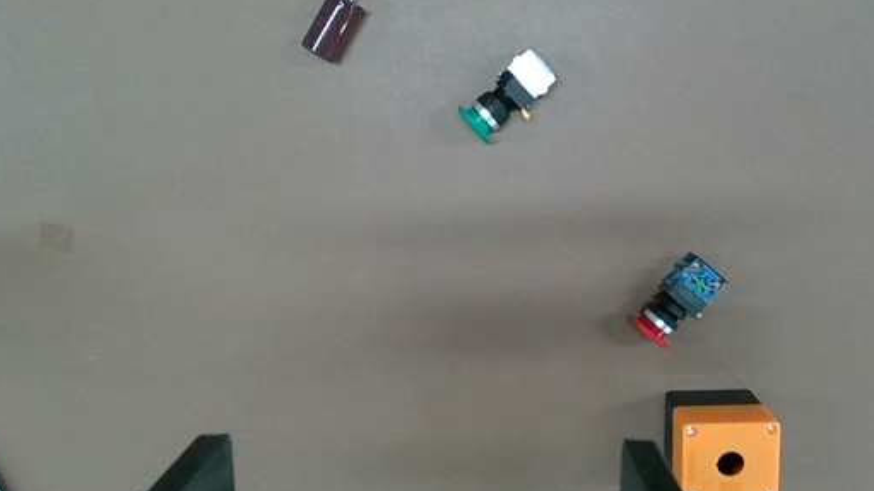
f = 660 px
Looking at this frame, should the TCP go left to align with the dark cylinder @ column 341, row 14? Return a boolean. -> true
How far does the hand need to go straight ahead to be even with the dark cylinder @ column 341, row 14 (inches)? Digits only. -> 15.1
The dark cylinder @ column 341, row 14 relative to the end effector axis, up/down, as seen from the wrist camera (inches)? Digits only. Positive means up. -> 6.9
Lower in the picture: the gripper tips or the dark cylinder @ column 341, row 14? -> the gripper tips
